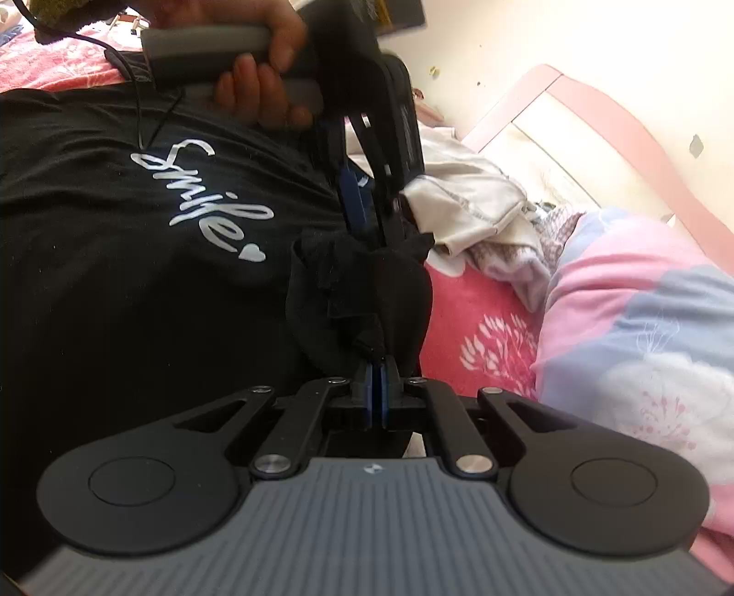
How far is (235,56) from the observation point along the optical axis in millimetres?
137

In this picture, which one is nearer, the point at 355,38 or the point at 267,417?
the point at 267,417

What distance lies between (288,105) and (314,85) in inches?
0.77

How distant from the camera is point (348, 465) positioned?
0.060 m

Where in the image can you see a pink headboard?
(610, 115)

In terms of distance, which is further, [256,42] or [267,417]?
[256,42]

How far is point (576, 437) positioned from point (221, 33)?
22.5cm

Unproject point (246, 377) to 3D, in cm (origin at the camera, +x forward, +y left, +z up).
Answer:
(18.6, 7.5, -4.3)

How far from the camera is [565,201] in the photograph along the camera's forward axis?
927 mm

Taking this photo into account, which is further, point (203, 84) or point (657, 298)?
point (657, 298)

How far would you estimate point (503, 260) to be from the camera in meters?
0.456

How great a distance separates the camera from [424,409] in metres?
0.092

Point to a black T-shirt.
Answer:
[114, 284]

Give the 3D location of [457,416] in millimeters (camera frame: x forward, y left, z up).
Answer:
(78, -20, -28)

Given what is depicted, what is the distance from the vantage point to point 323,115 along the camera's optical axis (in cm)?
18.2

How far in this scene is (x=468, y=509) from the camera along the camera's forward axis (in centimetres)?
4.7

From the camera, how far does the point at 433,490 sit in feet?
0.170

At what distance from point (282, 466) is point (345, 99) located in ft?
0.578

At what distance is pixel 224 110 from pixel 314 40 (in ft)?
0.211
